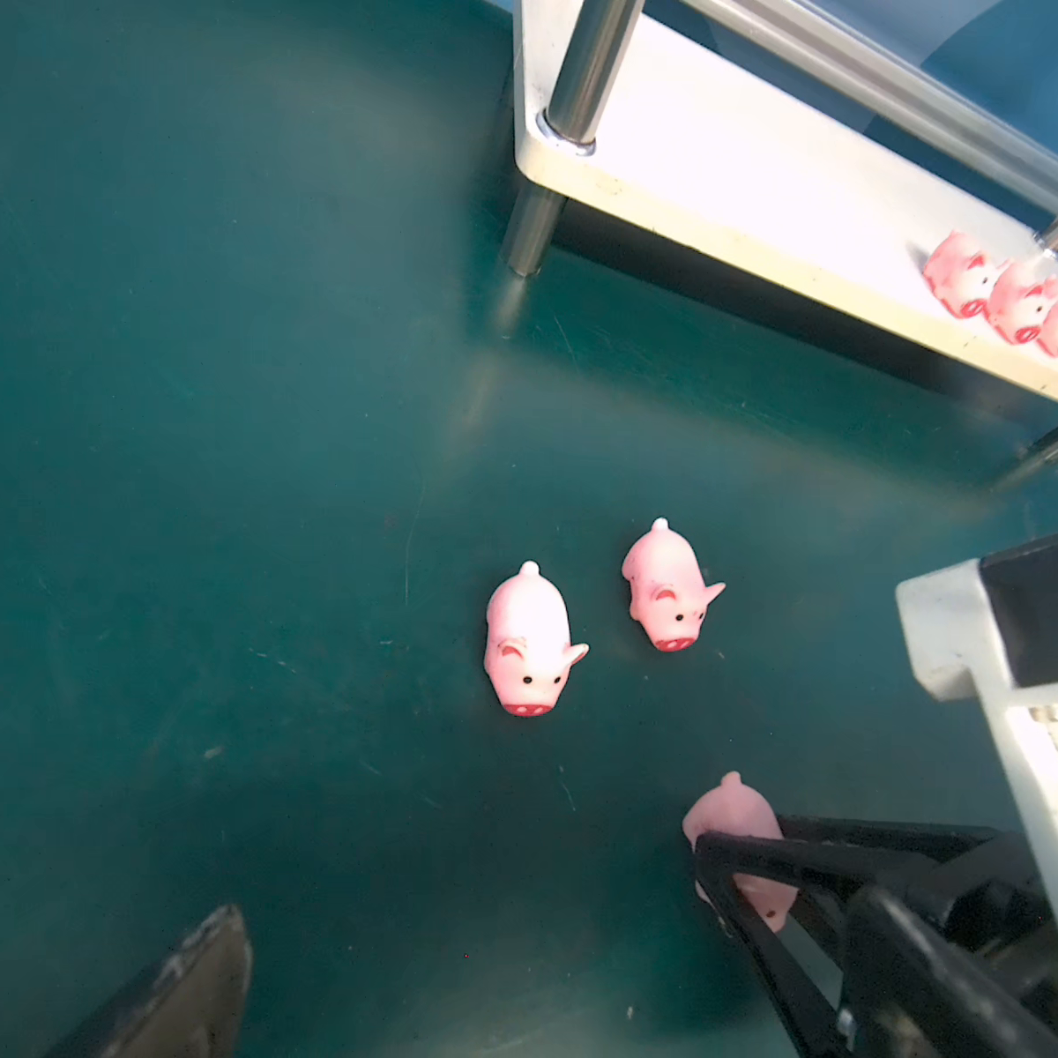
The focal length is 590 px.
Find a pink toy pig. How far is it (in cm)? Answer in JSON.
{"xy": [662, 570], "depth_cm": 24.2}
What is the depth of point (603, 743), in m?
0.225
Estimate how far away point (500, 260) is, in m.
0.322
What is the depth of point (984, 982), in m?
0.072
